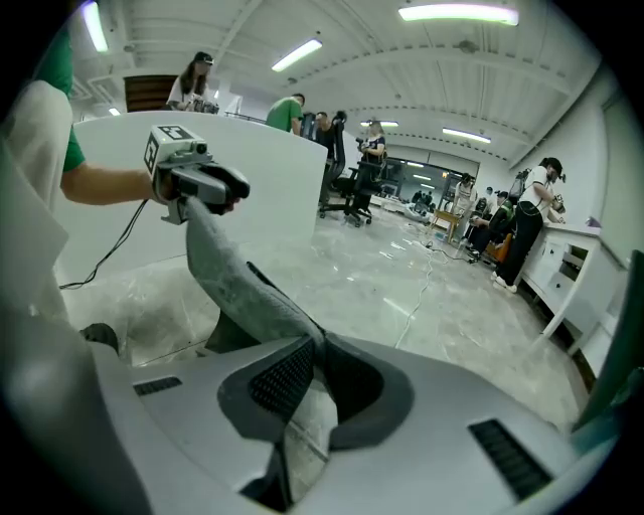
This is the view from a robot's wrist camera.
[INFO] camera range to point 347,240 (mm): 1038
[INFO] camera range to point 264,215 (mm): 746
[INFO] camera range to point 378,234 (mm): 1383
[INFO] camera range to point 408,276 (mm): 729
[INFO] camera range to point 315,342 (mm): 102
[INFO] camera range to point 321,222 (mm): 1365
